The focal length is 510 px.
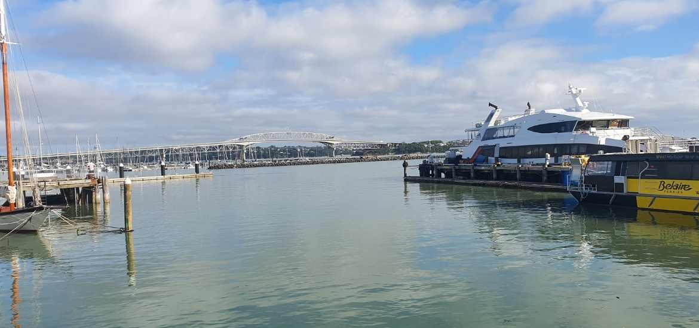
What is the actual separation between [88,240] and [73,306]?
11.7 m

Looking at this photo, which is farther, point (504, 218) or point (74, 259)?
point (504, 218)

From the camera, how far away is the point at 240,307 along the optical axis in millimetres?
12977

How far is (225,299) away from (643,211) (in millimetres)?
22846

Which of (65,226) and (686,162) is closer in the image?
(686,162)

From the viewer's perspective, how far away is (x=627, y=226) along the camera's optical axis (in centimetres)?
2319

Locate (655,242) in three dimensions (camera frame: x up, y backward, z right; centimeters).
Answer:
(-303, -1961, 1180)

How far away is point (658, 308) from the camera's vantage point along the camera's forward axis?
1209cm

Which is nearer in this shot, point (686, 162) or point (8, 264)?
point (8, 264)

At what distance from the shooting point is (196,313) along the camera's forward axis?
1255 cm

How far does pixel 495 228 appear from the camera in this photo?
23656 mm

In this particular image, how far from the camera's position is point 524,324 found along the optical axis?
11.3m

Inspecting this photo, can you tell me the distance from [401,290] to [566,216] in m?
16.4

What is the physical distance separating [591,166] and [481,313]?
2123 cm

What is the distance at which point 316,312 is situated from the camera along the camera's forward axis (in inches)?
488

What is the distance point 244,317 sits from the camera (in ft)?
40.1

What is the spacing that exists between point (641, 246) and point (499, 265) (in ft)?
21.9

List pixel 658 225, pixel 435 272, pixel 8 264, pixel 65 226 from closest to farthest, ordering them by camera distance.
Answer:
pixel 435 272
pixel 8 264
pixel 658 225
pixel 65 226

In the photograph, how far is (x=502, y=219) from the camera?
26.8 meters

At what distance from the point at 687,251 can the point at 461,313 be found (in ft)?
35.3

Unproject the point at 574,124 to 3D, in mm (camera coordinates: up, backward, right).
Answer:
(3064, -39750, 17613)

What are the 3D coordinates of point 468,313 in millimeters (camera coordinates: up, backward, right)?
(-3570, -12109, 2843)

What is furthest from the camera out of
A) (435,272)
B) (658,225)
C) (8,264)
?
(658,225)
